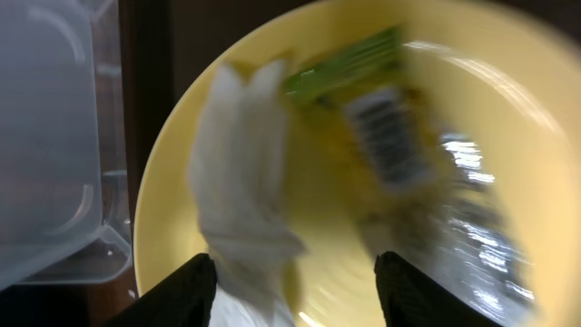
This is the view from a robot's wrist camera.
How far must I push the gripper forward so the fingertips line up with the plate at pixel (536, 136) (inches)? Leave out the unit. 1.2
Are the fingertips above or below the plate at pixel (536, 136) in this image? below
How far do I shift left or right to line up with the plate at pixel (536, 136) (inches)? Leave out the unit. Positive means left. -3.5
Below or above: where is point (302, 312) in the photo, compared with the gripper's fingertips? below
